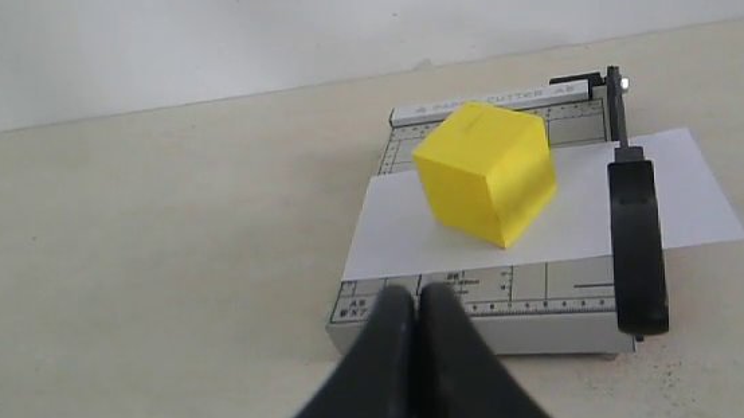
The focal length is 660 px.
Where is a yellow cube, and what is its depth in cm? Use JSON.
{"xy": [485, 168], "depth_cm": 37.8}
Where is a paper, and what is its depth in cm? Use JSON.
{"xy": [399, 242], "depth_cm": 44.4}
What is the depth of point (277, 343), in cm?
45.9
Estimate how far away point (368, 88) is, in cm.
70.7
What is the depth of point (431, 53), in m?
0.688
